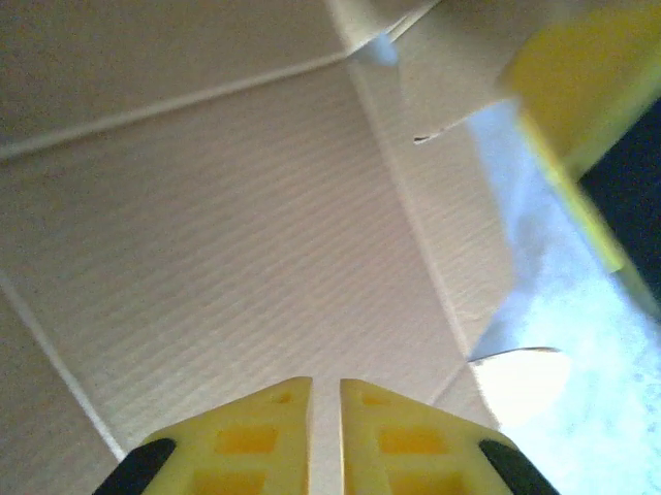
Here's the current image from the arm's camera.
The range from the camera to pixel (508,332) is 23 cm.
Of pixel (338,449) and pixel (45,170), the one nearer the lens is pixel (45,170).
Between pixel (363,129) and pixel (338,449), the distance is 13 cm.
Pixel (535,448) is at a depth of 23 cm.
Out of pixel (244,110) and pixel (349,27), the one further from the camera is pixel (349,27).
From the viewpoint of this photo, pixel (363,129) is 17 cm away.
Straight-line distance, pixel (349,27) to pixel (244,110): 7 cm.
